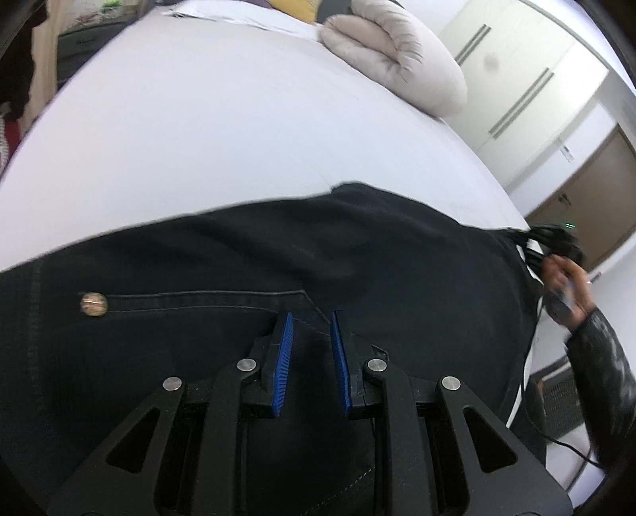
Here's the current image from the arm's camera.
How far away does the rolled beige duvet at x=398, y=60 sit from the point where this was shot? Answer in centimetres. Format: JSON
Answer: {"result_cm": 72.2}
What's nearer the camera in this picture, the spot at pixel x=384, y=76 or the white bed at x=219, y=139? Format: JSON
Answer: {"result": "white bed at x=219, y=139"}
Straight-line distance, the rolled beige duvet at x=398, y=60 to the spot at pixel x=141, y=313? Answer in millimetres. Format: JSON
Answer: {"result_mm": 1152}
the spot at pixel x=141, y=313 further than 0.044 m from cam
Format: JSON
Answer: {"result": true}
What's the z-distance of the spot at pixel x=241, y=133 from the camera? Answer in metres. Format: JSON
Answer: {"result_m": 0.231}
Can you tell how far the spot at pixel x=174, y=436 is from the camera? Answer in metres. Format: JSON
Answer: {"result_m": 0.045}
